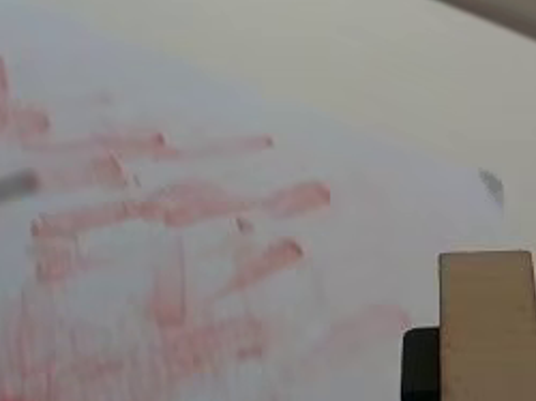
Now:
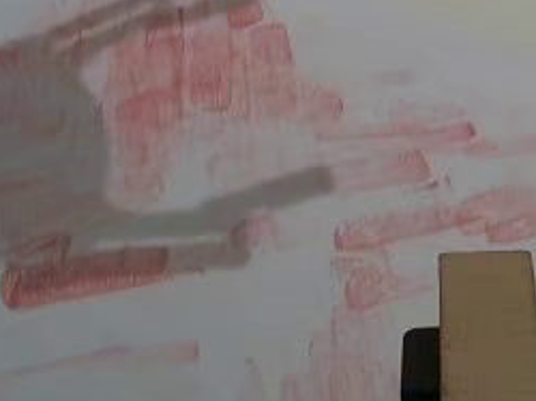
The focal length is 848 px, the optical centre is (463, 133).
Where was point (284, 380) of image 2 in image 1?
out of view
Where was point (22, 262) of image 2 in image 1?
out of view
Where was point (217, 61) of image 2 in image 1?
out of view
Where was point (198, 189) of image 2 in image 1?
out of view
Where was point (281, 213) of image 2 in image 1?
out of view
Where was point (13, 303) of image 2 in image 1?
out of view
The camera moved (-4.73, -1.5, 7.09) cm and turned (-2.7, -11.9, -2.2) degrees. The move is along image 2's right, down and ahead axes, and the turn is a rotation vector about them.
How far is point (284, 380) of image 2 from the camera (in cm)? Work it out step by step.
Match in image 1: out of view, so can't triangulate
Depth ≈ 19.8 cm
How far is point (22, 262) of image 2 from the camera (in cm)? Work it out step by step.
Match in image 1: out of view, so can't triangulate
Depth ≈ 21.6 cm
